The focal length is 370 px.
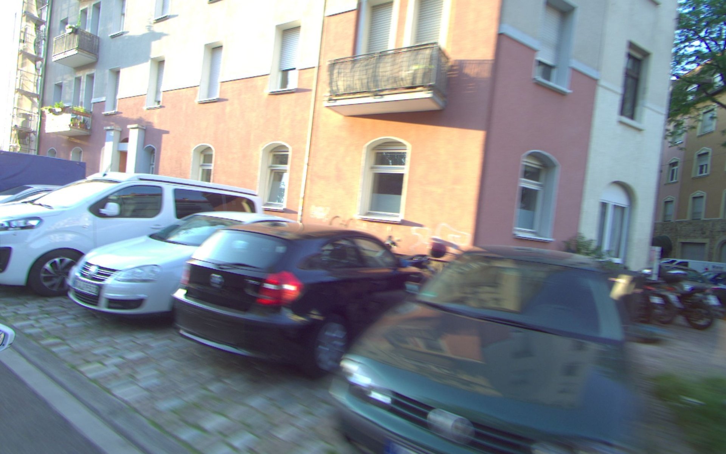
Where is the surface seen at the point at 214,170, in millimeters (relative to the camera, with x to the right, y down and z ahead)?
(-5289, -2264, 13100)

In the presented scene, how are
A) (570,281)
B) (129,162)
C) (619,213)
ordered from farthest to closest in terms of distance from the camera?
1. (129,162)
2. (619,213)
3. (570,281)

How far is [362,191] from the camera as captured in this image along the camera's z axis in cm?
973

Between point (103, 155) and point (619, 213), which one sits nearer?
point (619, 213)

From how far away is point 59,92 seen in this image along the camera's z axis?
2128 centimetres

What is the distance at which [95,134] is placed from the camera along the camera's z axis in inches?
711

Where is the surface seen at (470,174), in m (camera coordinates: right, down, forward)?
(2.31, -1.32, 8.16)

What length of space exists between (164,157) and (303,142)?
7157 millimetres

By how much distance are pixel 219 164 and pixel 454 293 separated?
461 inches

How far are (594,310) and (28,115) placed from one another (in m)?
28.2

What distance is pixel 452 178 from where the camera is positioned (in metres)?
8.40

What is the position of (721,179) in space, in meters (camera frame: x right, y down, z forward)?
(26.58, -4.16, 27.77)

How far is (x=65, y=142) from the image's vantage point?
65.3 ft

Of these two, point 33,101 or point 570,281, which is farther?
point 33,101

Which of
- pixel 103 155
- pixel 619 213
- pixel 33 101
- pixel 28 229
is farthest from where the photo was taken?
pixel 33 101

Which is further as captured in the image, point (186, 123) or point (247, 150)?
point (186, 123)

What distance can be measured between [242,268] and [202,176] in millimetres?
12543

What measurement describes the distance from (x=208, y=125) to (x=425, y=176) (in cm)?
878

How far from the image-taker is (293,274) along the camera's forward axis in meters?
3.36

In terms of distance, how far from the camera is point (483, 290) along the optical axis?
11.0 ft

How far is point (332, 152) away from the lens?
33.4ft

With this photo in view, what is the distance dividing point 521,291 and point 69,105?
81.5 ft

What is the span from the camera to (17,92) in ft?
66.9
